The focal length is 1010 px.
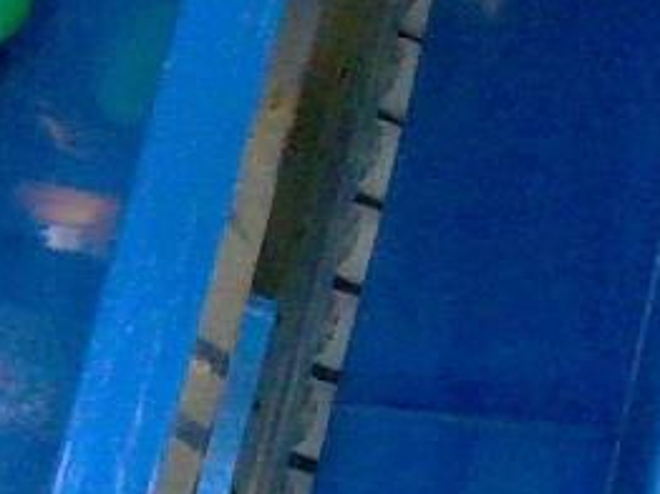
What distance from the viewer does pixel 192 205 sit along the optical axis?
0.520 ft

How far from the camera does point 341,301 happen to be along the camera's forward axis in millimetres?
424

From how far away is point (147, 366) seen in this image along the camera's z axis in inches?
5.92

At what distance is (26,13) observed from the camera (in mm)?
274

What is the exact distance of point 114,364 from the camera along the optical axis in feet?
0.49

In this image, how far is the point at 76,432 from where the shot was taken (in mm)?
144
